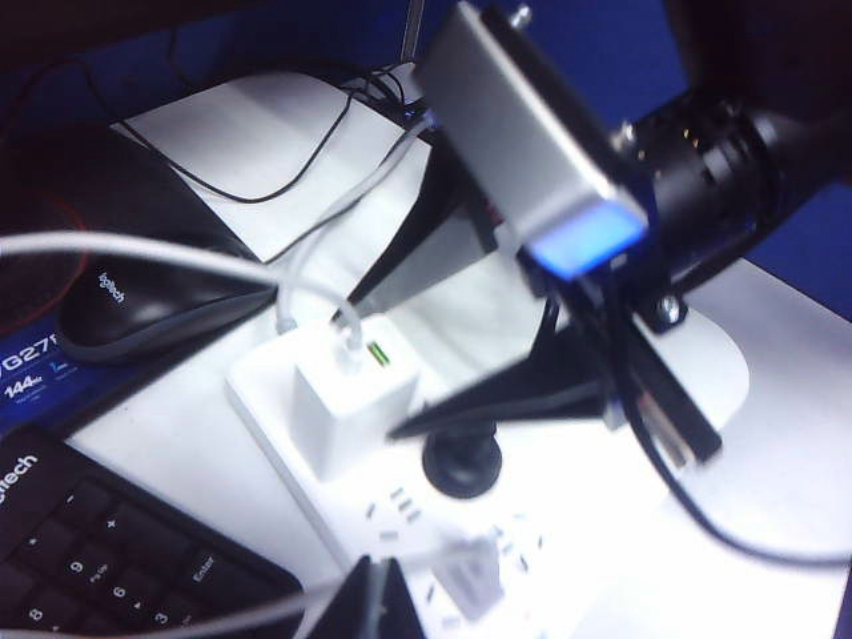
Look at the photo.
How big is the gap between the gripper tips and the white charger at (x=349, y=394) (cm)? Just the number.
14.7
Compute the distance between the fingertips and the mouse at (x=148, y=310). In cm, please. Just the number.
24.7
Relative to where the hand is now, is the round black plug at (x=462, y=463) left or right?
right
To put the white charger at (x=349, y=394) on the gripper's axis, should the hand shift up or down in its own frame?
down
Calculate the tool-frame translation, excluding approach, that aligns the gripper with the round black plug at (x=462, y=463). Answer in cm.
right 2.0 and down 11.4
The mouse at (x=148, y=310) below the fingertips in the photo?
no
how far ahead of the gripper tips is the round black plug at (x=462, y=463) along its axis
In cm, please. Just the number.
14.8
